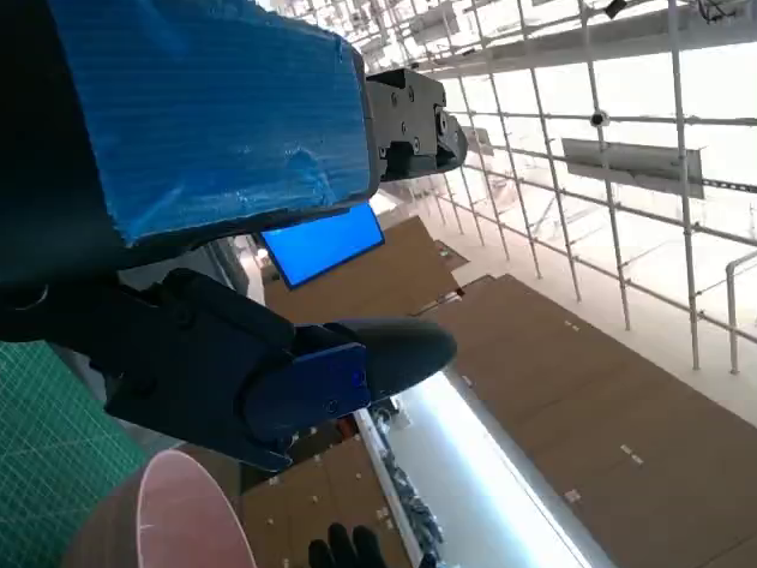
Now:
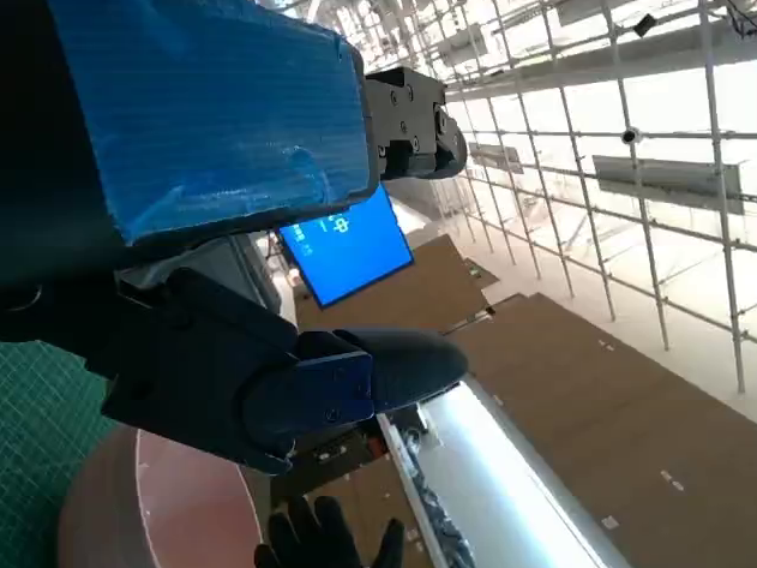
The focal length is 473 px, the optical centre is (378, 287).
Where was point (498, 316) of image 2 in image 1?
[468, 297]
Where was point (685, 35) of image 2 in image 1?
[654, 19]
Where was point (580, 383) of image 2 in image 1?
[546, 362]
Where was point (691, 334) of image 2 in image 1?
[652, 314]
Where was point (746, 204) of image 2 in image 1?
[706, 189]
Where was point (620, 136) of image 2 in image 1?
[589, 119]
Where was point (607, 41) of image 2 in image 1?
[578, 22]
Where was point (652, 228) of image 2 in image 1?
[617, 211]
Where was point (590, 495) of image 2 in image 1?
[555, 470]
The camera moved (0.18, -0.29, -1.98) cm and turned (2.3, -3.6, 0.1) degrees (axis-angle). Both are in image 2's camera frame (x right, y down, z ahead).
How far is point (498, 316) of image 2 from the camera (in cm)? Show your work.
Same point in image 1: (468, 297)
Lens distortion: small
Without the rotation = (468, 297) rotated by (-2.3, 3.6, -0.1) degrees = (499, 316)
Shift in x = 499 - 498 = 1 px, too small to triangulate
Depth by eye ≈ 371.8 cm
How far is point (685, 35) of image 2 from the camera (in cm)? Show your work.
Same point in image 1: (654, 19)
Lens distortion: small
Without the rotation = (654, 19) rotated by (-2.3, 3.6, -0.1) degrees = (688, 33)
Shift in x = 688 - 685 = 3 px, too small to triangulate
Depth by eye ≈ 229.9 cm
